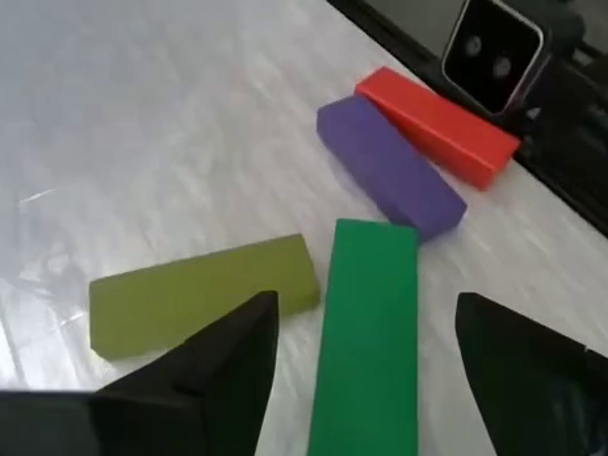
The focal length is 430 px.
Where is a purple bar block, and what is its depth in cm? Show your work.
Position in the image: (397, 178)
Opposite edges: (363, 190), (411, 145)
Span in pixels = √((411 − 363)² + (190 − 145)²) = 66 px
Actual span ≈ 2.8 cm
Depth = focal length × actual span ÷ span in pixels = 430 × 2.8 ÷ 66 = 18.2 cm
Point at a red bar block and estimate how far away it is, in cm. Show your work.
Position in the image: (464, 143)
Opposite edges: (359, 84), (503, 167)
Span in pixels = √((503 − 359)² + (167 − 84)²) = 166 px
Actual span ≈ 7.5 cm
Depth = focal length × actual span ÷ span in pixels = 430 × 7.5 ÷ 166 = 19.4 cm
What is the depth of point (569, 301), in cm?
15.9
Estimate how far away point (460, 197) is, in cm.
16.6
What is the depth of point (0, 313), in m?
0.15
